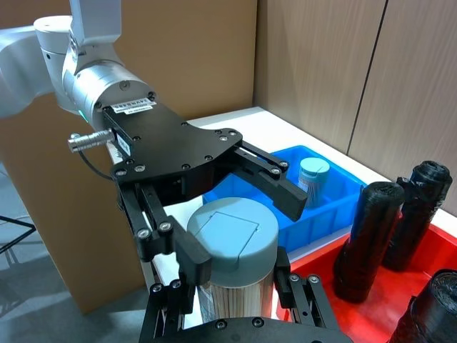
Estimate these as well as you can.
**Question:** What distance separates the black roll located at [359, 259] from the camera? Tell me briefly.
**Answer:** In camera coordinates, the black roll located at [359, 259] has a depth of 31.8cm.

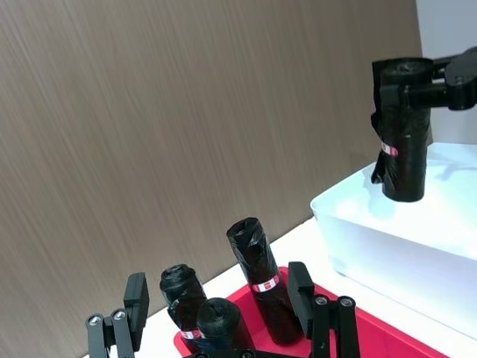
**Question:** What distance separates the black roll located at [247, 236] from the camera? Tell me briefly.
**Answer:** In camera coordinates, the black roll located at [247, 236] has a depth of 39.8cm.

